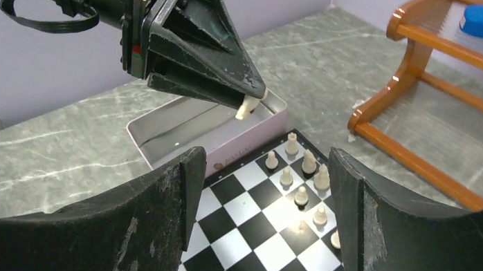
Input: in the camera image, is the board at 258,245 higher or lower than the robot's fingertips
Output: In the camera image, the board at 258,245 appears lower than the robot's fingertips.
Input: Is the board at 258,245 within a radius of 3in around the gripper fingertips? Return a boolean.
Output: False
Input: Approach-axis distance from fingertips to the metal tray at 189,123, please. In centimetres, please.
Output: I'd say 20.5cm.
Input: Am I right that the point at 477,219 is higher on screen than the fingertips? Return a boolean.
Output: False.
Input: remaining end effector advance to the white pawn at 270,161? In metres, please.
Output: 0.119m ahead.
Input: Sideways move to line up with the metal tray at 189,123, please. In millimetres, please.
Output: Should be 128mm to the left.
